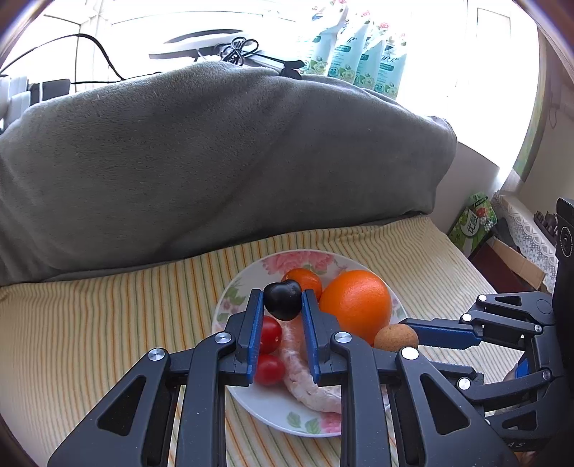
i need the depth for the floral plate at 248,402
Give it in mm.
Approx. 117 mm.
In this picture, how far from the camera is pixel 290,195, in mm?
Approx. 242 mm.
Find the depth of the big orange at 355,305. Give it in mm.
Approx. 156 mm.
